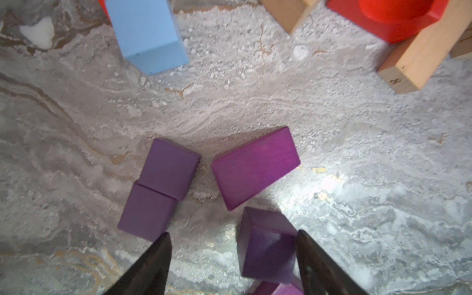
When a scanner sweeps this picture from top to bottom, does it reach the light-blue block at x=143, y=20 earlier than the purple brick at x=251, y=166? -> Yes
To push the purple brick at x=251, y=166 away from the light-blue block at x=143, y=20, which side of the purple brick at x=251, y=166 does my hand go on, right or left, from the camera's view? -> Left
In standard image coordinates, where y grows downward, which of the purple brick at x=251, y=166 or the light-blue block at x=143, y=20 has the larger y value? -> The purple brick
